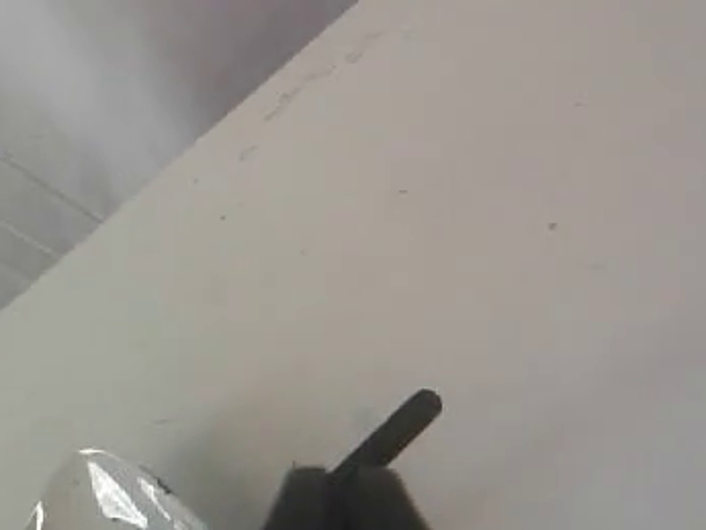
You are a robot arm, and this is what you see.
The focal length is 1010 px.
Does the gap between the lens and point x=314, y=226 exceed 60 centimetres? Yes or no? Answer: no
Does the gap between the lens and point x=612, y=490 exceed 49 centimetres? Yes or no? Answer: no
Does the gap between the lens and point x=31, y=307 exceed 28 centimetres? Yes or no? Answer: yes
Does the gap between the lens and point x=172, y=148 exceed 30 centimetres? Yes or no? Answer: yes
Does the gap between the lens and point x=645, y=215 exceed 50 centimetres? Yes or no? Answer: no
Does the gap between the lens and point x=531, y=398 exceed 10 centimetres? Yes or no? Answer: yes
